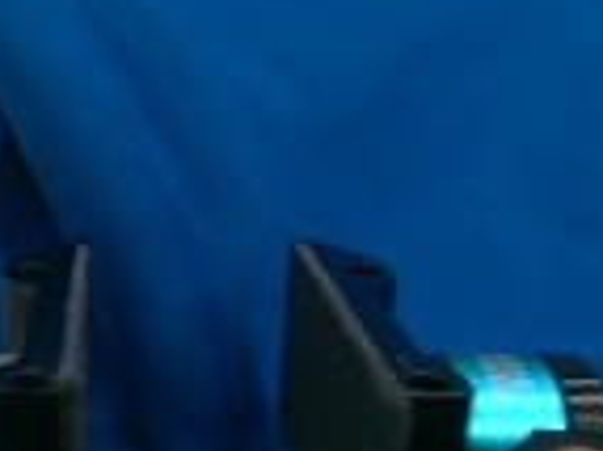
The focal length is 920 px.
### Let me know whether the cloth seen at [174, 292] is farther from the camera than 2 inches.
yep

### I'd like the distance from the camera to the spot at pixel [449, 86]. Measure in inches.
5.5 inches

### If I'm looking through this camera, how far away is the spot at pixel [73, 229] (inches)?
4.0 inches

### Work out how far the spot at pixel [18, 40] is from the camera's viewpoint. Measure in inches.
4.0 inches

